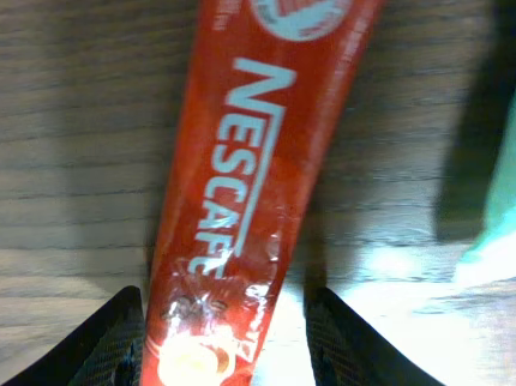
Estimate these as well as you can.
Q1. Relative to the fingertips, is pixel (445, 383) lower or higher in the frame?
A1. lower

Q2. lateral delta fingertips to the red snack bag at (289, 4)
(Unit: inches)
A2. right by 0.5 inches

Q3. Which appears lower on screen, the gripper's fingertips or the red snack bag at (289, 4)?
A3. the gripper's fingertips

